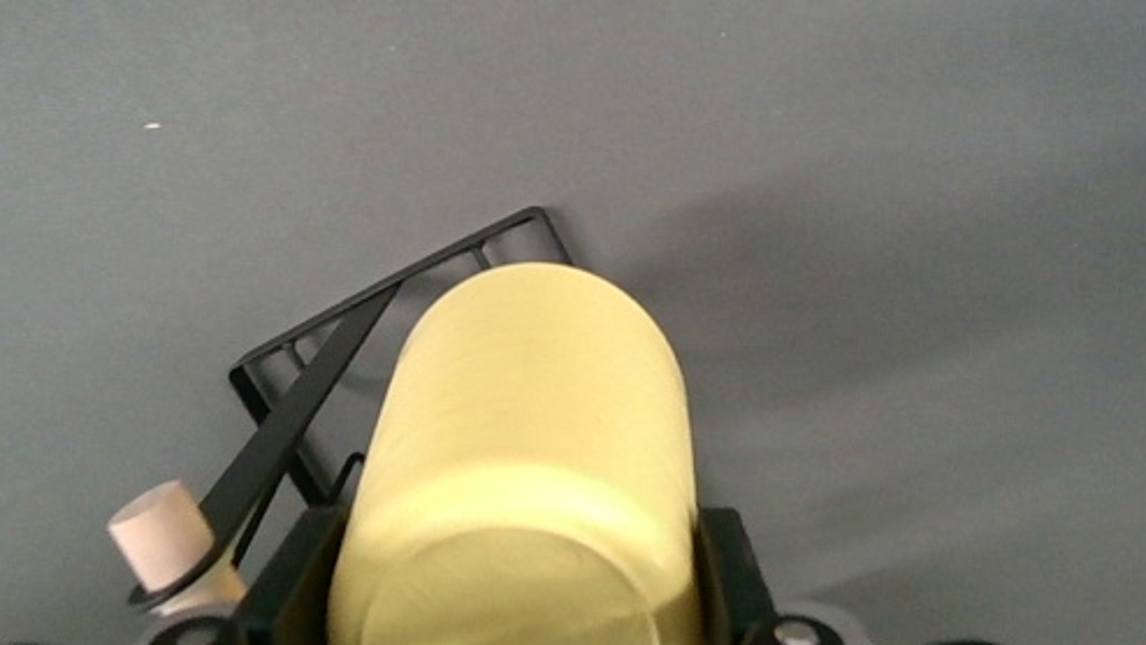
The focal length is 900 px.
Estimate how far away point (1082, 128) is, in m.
0.310
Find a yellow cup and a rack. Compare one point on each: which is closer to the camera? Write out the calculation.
Yellow cup: at (523, 557), depth ~ 12.8 cm
Rack: at (323, 372), depth ~ 25.0 cm
Depths: 12.8 < 25.0
Answer: yellow cup
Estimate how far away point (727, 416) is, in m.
0.336
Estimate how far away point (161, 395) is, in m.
0.338
